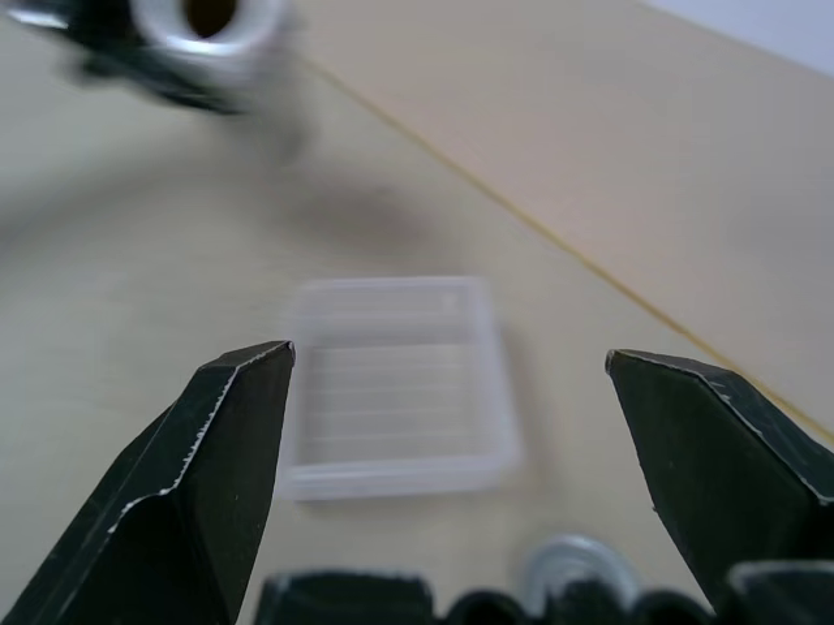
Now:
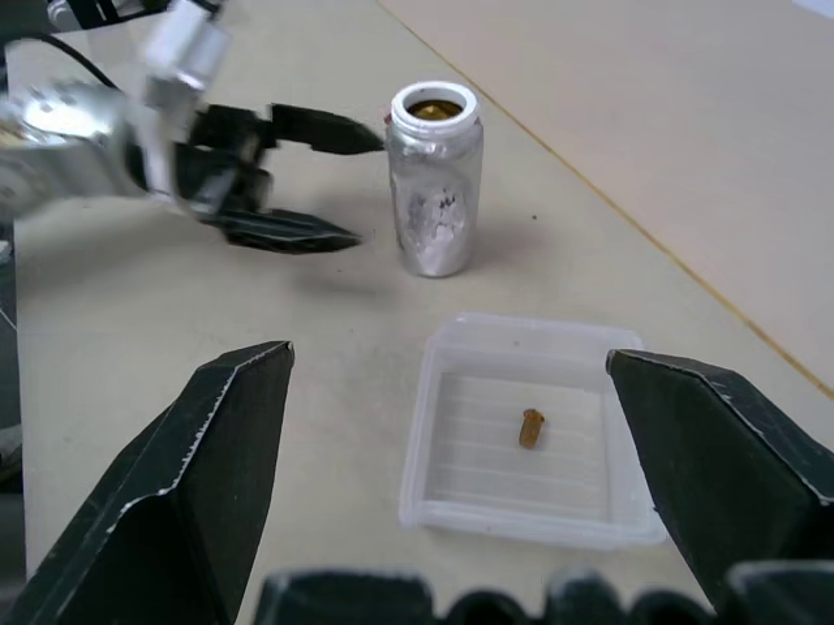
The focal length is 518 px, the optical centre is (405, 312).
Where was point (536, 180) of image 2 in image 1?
[383, 153]
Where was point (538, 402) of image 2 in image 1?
[403, 362]
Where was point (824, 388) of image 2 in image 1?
[652, 310]
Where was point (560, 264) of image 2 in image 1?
[413, 230]
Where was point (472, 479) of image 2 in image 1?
[343, 446]
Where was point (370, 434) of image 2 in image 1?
hidden
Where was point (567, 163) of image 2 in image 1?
[412, 135]
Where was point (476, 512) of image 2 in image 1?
[350, 477]
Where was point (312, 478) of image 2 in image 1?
hidden
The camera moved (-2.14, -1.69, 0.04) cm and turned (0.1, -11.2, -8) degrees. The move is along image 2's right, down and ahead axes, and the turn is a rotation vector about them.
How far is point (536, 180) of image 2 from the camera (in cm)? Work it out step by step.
Match in image 1: (383, 153)
Lens distortion: small
Corrected for the turn = (383, 153) rotated by (-0.1, 11.2, 8) degrees = (507, 157)
Disparity in x = 507 - 536 = -29 px
Pixels from centre = 507 - 405 = 102 px
Depth = (focal length * move right - pixels from centre * move ahead) / disparity = (518 * (-2.14) - 102 * 0.04) / (-29) = (-1108.52 - 4.08) / (-29) = -1112.6 / (-29) = 38.4 cm
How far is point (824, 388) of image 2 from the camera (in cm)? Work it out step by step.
Match in image 1: (652, 310)
Lens distortion: too large to triangulate
Depth by eye ~ 26.4 cm
